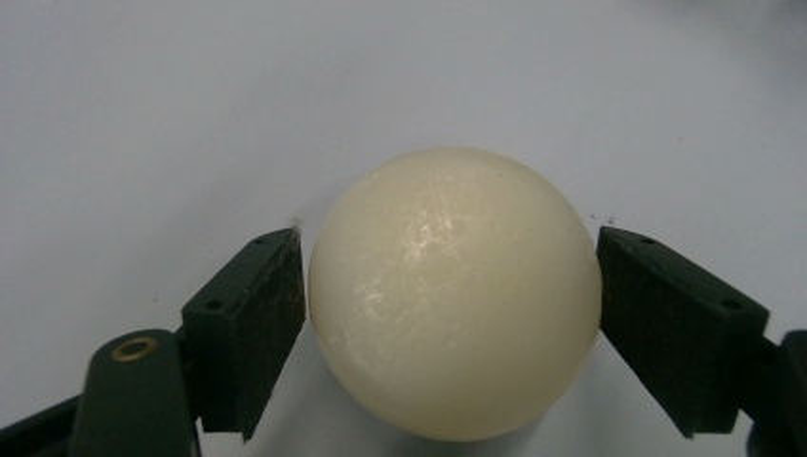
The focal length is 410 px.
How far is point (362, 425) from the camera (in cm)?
10.9
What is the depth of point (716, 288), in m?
0.069
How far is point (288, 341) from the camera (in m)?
0.086
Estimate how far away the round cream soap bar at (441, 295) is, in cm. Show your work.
Real size: about 5.6 cm
Edges: (311, 295), (600, 295)
Size in the image = 600 - 311 = 289 px
Depth = focal length * real size / size in the image = 410 * 5.6 / 289 = 7.9 cm
